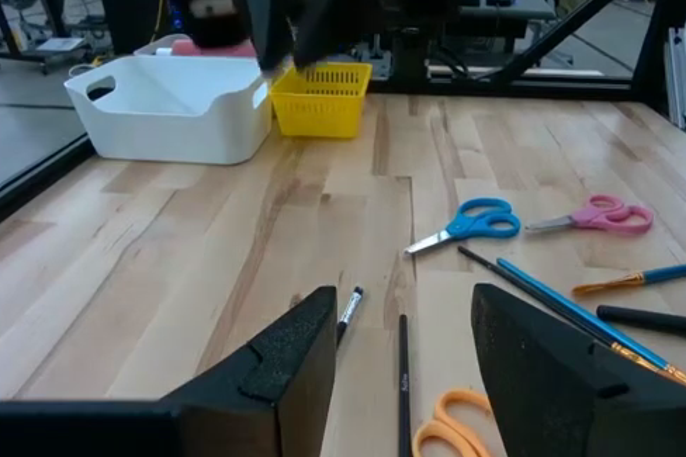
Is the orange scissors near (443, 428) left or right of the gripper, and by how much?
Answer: Estimate: 3.0 cm right.
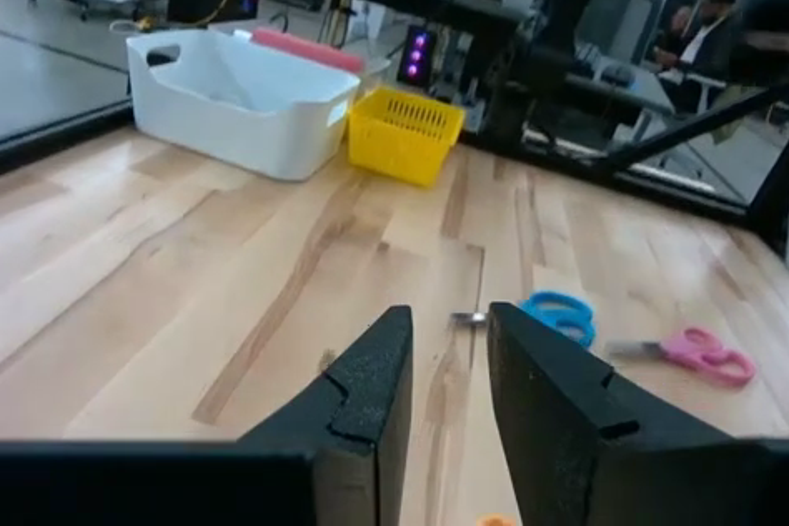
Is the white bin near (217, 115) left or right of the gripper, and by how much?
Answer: Estimate: 17.5 cm left.
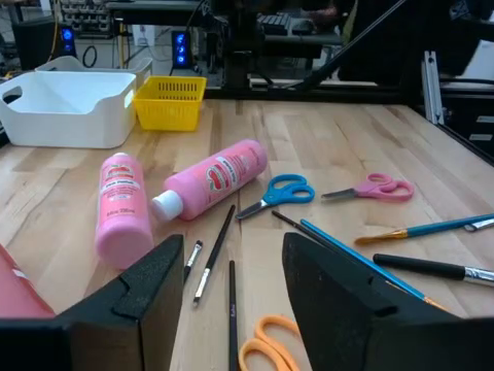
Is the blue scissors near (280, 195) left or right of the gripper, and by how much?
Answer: Estimate: 7.8 cm right.
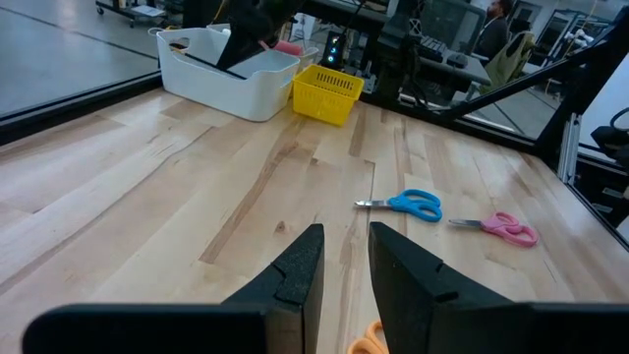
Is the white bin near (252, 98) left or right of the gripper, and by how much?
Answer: Estimate: 10.6 cm left.
